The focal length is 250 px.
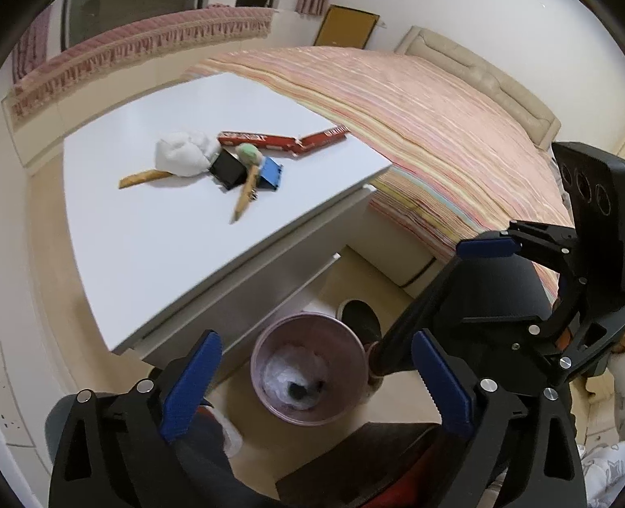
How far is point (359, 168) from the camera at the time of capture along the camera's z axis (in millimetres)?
269

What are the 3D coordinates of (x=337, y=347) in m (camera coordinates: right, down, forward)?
(0.053, 0.196, 0.499)

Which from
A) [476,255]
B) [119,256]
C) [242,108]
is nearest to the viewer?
[119,256]

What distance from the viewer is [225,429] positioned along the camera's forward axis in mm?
394

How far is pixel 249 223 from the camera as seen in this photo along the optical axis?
0.194 m

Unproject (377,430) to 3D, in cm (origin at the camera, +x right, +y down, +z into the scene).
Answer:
(13.8, 37.3, 41.8)

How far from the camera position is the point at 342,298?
69.4 centimetres

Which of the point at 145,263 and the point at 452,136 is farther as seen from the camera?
the point at 452,136

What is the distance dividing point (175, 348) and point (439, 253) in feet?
1.650

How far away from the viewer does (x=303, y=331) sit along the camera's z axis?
51.1 cm

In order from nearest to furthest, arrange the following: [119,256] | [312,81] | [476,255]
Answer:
[119,256], [476,255], [312,81]

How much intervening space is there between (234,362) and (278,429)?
0.700ft

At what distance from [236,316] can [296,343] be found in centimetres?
32.9

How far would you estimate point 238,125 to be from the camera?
273 millimetres

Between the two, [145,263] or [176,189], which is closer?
[145,263]

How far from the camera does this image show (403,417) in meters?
0.554

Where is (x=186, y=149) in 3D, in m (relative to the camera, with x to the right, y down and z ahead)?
(-0.112, -0.095, 0.188)

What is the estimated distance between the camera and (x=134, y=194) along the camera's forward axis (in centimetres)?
18.6

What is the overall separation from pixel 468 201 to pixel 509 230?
346 millimetres

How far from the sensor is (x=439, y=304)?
0.282 meters

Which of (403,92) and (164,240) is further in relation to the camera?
(403,92)

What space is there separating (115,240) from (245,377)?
0.497 metres

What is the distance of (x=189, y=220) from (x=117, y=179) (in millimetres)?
115
